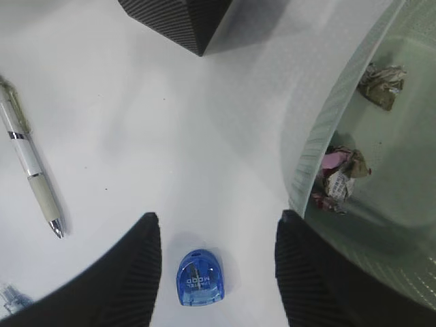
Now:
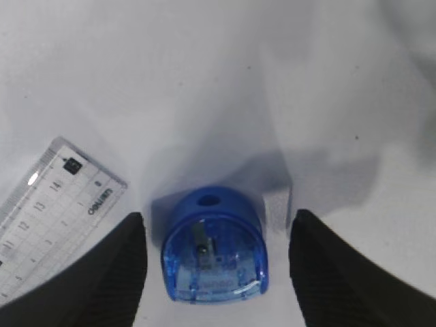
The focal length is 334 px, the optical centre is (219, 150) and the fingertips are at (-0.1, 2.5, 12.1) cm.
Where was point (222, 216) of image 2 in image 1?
[202, 259]
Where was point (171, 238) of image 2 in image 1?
[180, 272]
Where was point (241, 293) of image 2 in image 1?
[212, 299]
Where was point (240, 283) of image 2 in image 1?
[211, 295]
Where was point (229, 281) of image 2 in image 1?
[207, 294]
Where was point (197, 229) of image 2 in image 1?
[191, 267]
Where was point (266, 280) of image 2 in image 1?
[223, 292]
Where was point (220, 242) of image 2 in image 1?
[201, 273]
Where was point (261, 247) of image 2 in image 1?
[220, 274]
